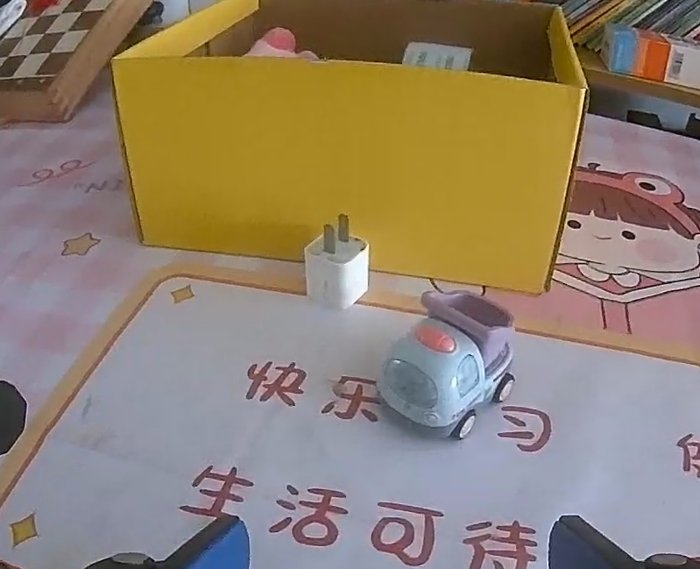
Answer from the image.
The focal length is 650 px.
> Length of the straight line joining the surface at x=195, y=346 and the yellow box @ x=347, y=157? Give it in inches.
4.6in
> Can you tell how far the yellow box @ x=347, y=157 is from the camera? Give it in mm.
318mm
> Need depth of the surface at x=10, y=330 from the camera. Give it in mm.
323mm
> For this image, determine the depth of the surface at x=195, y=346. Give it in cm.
31.1cm
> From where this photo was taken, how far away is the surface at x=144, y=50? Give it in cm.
33.9cm
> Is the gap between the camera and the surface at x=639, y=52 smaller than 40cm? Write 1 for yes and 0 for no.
0
